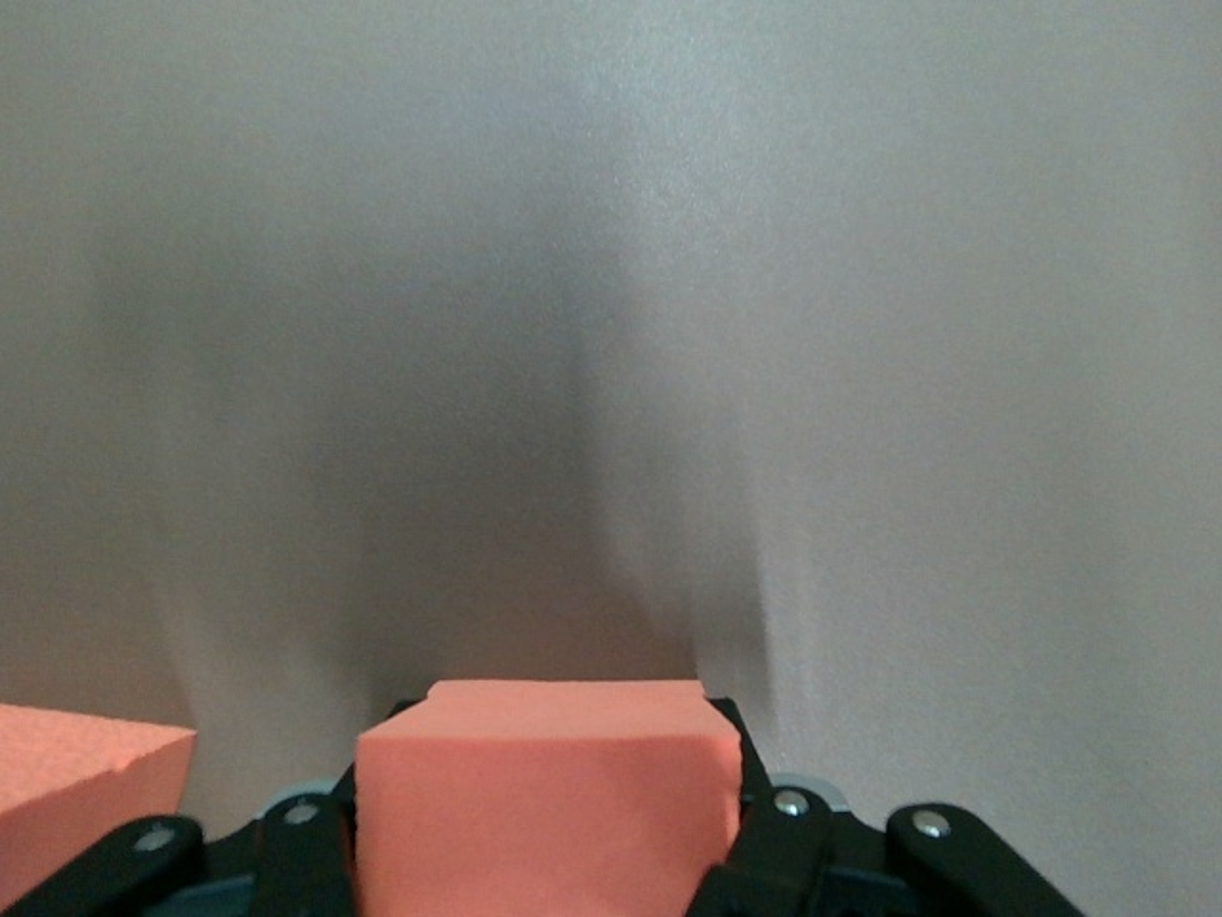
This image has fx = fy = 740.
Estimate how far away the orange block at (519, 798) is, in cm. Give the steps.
Actual span ≈ 5.9 cm
Edge pixels: (358, 798), (737, 798)
Span in pixels = 737 - 358 = 379 px
Depth = focal length × actual span / span in pixels = 740 × 5.9 / 379 = 11.5 cm
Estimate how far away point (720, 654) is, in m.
0.177
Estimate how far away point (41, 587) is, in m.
0.173
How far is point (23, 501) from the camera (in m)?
0.176
